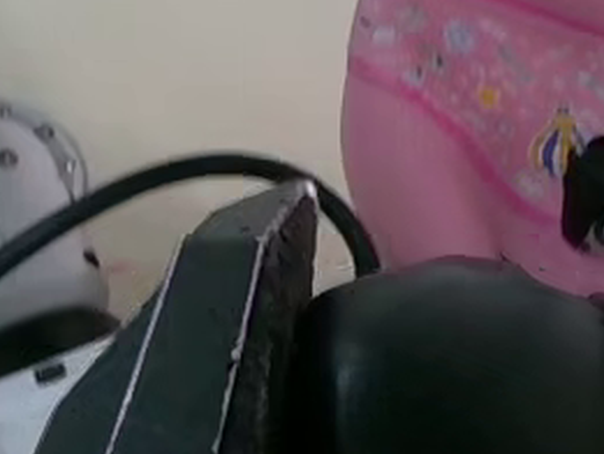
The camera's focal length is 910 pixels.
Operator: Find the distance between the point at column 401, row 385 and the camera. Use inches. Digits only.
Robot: 3
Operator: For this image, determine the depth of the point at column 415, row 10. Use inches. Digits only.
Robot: 10
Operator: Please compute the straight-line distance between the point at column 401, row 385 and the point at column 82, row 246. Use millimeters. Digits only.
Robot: 174
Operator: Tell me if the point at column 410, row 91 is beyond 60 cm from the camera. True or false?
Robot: false
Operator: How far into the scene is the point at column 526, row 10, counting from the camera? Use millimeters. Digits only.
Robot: 249
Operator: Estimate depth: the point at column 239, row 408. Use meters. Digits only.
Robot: 0.07
